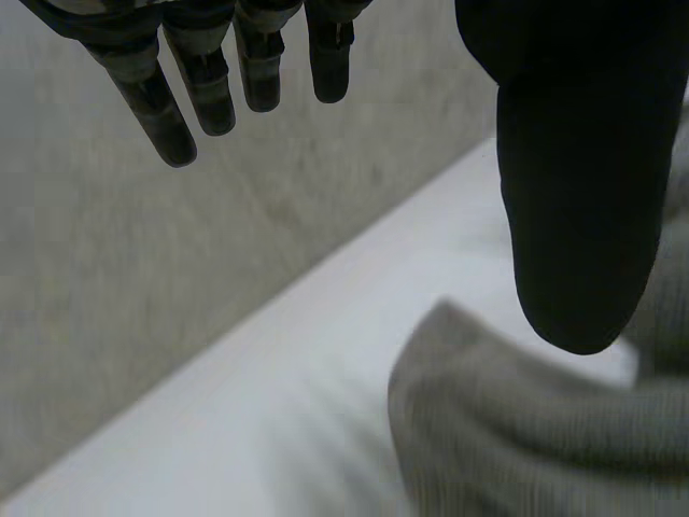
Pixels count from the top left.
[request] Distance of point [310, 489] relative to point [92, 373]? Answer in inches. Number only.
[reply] 16.3
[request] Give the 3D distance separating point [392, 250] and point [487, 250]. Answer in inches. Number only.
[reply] 6.4
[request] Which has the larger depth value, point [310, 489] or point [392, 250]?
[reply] point [392, 250]
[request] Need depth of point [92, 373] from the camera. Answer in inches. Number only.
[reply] 22.4
